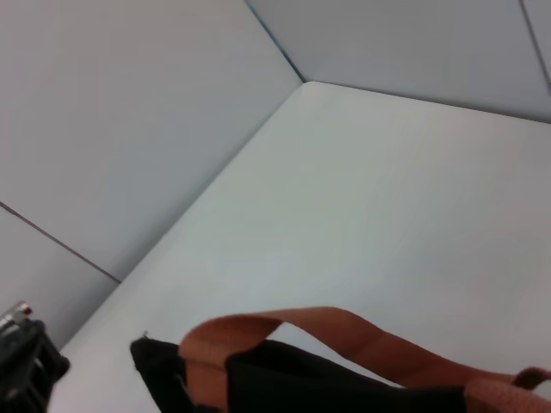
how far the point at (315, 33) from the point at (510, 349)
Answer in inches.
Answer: Approximately 17.6 in.
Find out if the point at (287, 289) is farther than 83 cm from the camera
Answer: No.
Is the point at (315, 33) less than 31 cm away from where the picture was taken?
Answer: No.
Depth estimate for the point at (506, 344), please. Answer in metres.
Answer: Approximately 0.374 m.
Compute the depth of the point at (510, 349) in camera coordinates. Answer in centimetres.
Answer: Approximately 37.0 cm.
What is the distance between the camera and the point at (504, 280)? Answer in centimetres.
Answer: Approximately 40.4 cm.
